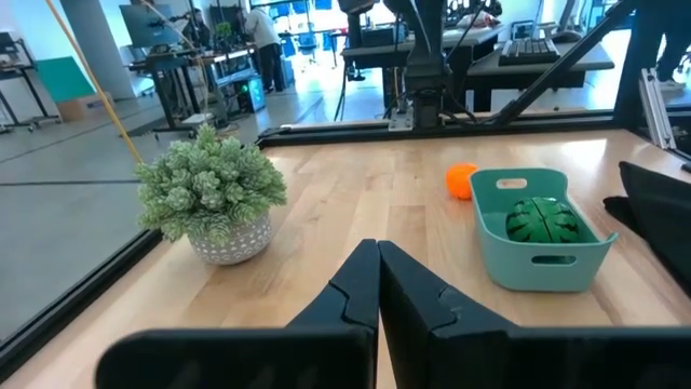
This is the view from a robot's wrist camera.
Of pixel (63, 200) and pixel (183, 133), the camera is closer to pixel (63, 200).
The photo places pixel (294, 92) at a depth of 517 cm.
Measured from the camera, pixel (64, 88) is 520 cm away.
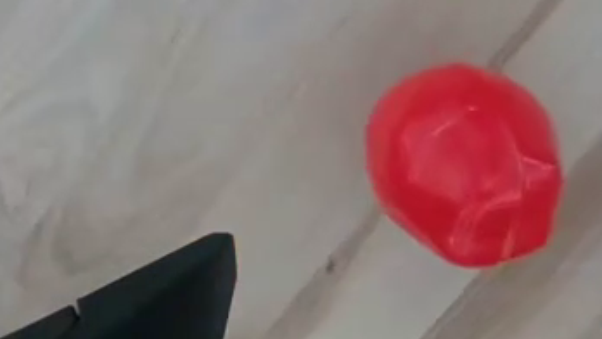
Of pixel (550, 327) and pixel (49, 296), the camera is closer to pixel (550, 327).
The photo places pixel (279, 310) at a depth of 22 cm.
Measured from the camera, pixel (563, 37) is 18 cm away.
